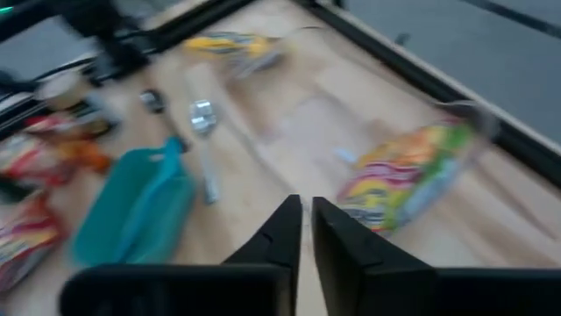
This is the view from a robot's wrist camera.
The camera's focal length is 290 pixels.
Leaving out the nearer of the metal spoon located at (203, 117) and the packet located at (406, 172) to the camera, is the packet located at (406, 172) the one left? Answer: no
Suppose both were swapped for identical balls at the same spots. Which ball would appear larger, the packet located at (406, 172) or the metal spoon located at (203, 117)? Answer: the packet
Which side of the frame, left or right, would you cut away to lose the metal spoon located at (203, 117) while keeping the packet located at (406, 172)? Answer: left
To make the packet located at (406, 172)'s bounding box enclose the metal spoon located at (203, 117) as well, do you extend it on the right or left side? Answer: left
